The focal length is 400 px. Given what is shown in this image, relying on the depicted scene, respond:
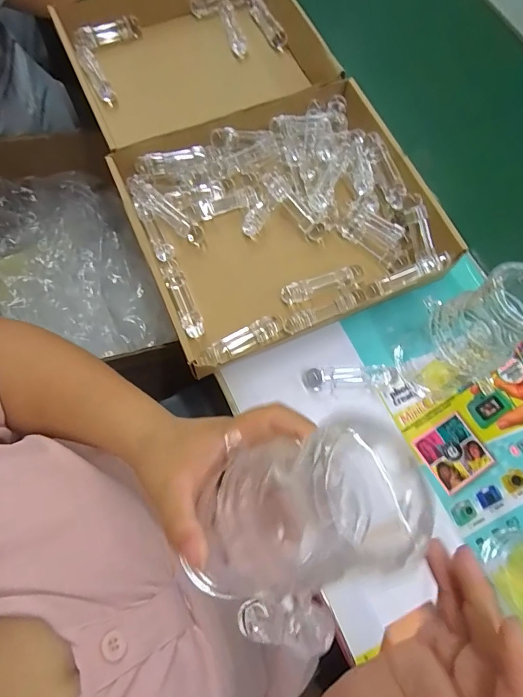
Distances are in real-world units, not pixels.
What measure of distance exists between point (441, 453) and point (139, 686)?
32.7cm

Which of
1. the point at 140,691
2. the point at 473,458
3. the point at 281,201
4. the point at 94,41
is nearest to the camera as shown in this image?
the point at 140,691

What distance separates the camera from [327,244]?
48.1 cm

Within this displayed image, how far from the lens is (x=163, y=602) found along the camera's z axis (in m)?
0.265

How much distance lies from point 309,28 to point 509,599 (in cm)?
70.5

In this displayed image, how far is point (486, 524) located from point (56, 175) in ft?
2.770

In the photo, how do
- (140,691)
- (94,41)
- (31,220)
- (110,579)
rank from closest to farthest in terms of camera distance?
(140,691) < (110,579) < (94,41) < (31,220)

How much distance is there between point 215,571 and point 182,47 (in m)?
0.696

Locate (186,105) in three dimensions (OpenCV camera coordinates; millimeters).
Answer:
(-120, -392, 650)

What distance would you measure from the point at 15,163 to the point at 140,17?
31.6cm

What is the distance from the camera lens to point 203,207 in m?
0.478

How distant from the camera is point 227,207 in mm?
485

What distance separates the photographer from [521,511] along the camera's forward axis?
0.398 metres

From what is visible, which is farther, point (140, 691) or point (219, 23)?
point (219, 23)

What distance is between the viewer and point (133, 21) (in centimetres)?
57.4

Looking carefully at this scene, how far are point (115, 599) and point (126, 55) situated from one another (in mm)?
686

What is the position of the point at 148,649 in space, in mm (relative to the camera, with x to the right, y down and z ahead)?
(-66, 178, 239)

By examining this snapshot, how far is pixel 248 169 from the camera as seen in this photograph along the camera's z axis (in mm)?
497

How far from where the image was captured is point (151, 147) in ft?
1.536

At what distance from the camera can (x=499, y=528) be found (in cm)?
39.2

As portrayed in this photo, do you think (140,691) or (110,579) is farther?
(110,579)

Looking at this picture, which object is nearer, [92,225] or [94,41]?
[94,41]

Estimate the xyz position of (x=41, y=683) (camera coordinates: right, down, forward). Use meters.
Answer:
(-0.109, 0.166, 0.200)
